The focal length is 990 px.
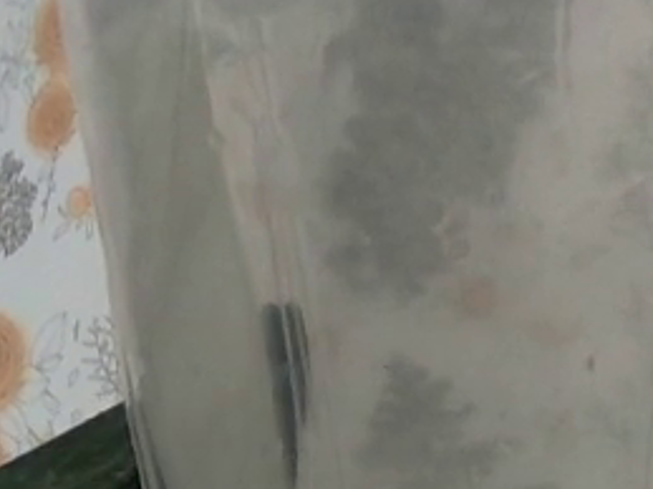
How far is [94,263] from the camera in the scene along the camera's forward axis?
420 mm

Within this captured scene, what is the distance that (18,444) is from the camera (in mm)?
428

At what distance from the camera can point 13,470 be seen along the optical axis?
0.312 ft

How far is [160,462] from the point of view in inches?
3.80

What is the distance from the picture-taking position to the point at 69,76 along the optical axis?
1.445 ft
